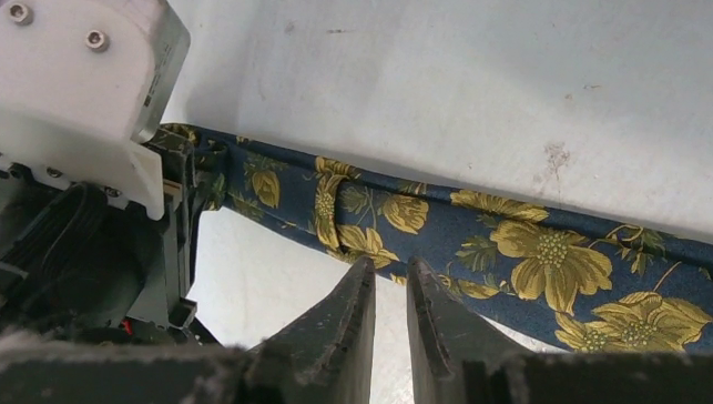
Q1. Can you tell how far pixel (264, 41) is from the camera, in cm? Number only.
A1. 27.1

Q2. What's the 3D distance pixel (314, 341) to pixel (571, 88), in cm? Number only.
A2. 14.8

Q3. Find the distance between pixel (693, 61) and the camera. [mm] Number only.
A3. 153

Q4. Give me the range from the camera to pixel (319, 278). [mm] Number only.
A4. 293

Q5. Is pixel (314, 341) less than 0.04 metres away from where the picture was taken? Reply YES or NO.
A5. NO

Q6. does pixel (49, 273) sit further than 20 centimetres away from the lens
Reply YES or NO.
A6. NO

